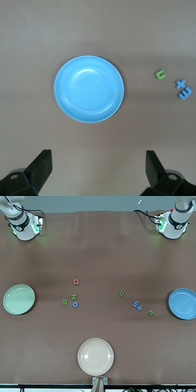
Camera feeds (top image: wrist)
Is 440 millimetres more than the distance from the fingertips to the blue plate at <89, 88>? yes
